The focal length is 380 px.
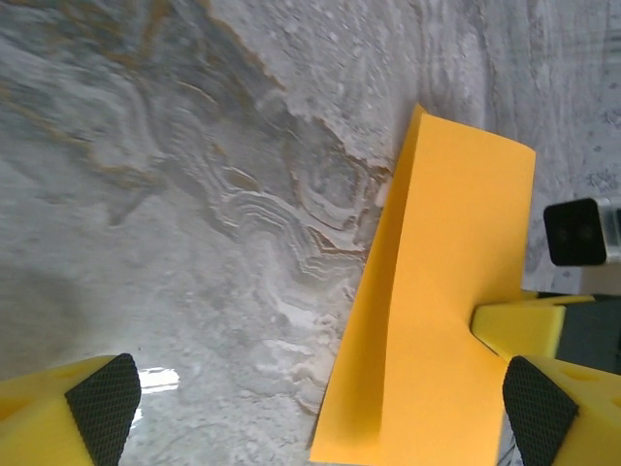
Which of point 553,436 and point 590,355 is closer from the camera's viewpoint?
point 553,436

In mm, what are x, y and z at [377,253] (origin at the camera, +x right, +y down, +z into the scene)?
(32, 10, 194)

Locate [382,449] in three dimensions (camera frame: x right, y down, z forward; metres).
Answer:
(0.033, 0.107, 0.186)

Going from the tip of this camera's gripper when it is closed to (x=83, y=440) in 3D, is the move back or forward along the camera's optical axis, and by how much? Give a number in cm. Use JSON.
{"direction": "back", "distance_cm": 1.8}

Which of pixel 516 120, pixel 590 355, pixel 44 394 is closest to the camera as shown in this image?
pixel 44 394

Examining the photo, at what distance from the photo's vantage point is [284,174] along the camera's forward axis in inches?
5.57

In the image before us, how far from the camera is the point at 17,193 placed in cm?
8.3

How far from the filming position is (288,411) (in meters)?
0.170

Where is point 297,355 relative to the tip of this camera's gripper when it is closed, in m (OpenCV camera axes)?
(-0.009, 0.019, 0.075)

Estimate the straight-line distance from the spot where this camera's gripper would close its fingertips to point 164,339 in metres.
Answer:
0.054

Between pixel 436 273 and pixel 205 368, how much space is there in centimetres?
12.0

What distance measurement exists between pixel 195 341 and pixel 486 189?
16.5cm

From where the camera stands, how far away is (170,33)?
0.331 ft

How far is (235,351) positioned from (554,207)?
0.734ft

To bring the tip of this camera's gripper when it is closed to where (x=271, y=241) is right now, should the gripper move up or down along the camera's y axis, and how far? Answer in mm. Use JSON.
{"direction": "up", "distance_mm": 32}

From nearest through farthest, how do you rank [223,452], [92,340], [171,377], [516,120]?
[92,340]
[171,377]
[223,452]
[516,120]

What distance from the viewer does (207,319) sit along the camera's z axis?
0.418ft

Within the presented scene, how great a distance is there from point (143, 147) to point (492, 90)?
0.863 feet

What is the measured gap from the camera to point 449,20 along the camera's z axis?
212 mm

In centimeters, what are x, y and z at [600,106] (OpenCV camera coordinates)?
(50.3, -22.5, 66.5)

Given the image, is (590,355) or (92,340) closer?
(92,340)

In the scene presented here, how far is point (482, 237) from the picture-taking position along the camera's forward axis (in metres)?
0.204

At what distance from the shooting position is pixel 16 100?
0.080m

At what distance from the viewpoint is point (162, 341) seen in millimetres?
117

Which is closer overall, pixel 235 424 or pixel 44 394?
pixel 44 394

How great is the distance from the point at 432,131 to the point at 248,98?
108 millimetres

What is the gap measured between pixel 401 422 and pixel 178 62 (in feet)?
0.585
